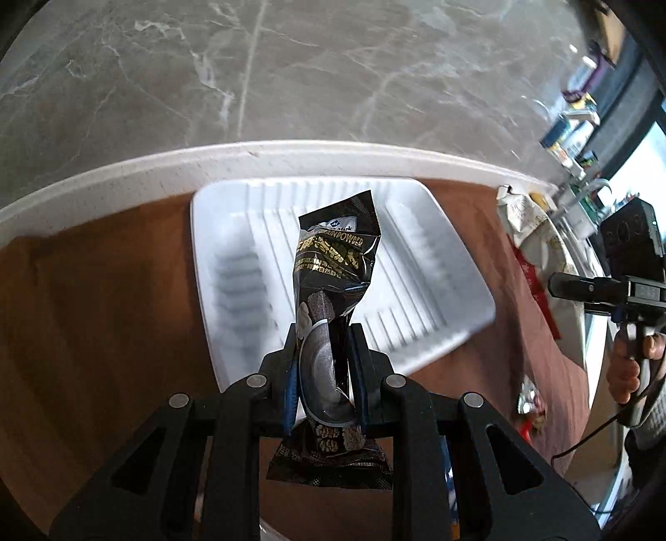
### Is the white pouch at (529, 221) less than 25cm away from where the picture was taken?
yes

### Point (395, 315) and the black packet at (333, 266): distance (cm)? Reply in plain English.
The straight-line distance between point (395, 315) and the black packet at (333, 266) is 14.2cm.

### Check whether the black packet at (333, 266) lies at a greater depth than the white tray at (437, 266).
no

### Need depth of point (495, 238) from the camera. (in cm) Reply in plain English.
From the viewpoint of this photo, point (495, 238) is 35.6cm away.

